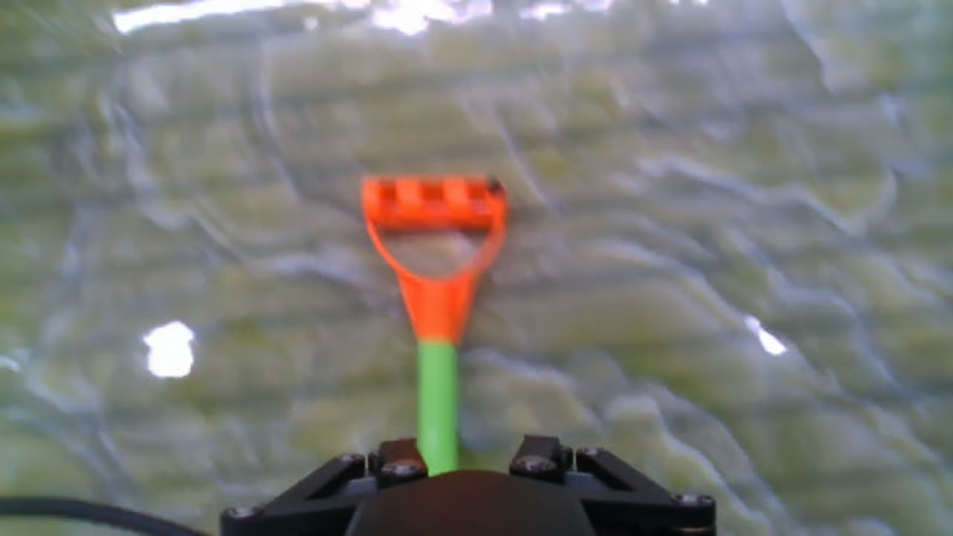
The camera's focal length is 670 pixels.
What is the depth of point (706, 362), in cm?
37.0
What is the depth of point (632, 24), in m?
0.382
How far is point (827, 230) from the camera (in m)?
0.372
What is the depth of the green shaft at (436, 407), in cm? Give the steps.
Physical size ≈ 2.0 cm
Edges: (419, 407), (456, 407)
Apparent size = 456 - 419 = 37 px
Distance = focal length * physical size / apparent size = 670 * 2.0 / 37 = 36.2 cm
